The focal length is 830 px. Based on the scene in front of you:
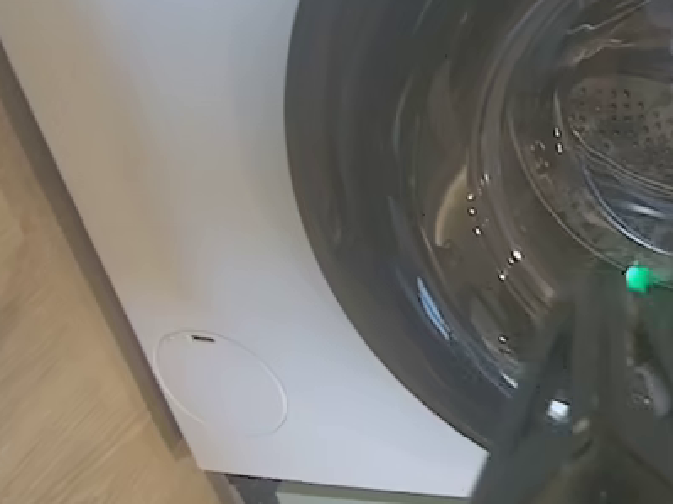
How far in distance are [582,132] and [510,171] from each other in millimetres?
50

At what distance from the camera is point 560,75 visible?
46.1 centimetres

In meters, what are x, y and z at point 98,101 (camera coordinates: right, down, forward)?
(-0.145, -0.097, 0.603)

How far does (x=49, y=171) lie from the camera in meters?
0.68

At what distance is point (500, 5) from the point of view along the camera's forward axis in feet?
1.42

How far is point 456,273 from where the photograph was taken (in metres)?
0.53

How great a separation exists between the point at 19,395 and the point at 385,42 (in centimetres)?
39.2

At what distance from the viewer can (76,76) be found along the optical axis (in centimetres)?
59.8

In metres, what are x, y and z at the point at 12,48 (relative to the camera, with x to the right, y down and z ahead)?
(-0.197, -0.131, 0.611)

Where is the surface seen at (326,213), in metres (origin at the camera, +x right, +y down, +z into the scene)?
(-0.005, -0.023, 0.514)

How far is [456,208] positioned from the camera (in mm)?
506

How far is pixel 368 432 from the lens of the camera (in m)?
0.69

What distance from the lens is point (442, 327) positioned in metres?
0.54

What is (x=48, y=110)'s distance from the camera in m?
0.63

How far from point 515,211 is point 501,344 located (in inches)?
3.52

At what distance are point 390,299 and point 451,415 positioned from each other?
9.6 centimetres

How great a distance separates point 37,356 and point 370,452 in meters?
0.25
